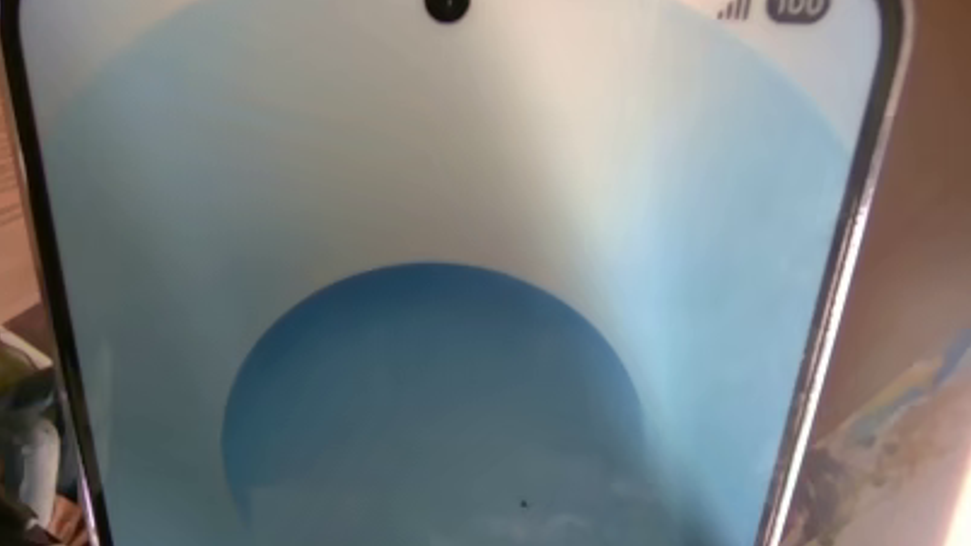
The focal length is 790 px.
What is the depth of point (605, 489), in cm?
8.0
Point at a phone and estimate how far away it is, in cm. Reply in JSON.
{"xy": [448, 184], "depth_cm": 6.7}
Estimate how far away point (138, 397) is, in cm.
7.5
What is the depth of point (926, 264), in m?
0.842
